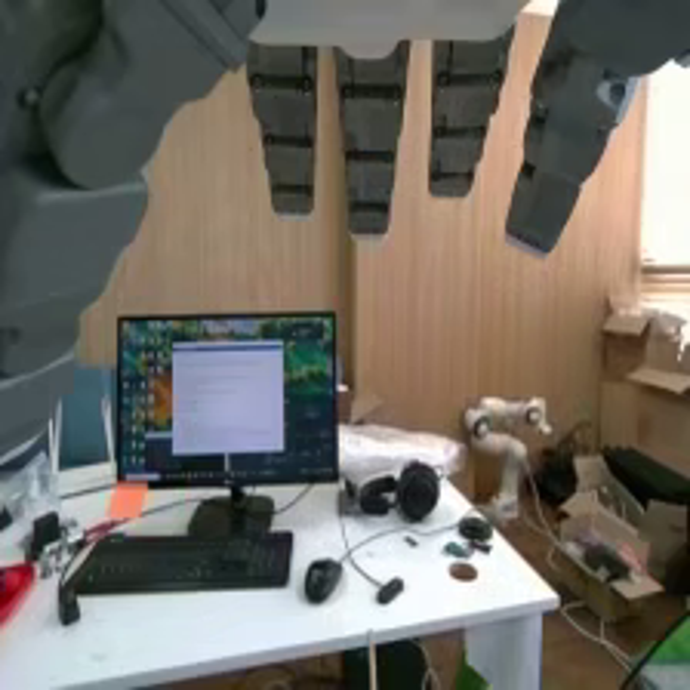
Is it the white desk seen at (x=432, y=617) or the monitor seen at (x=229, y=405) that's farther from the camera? The monitor
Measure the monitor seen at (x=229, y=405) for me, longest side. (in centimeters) Roughly 53.1 cm
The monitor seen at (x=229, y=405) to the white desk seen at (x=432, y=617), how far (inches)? Roughly 23.0 in
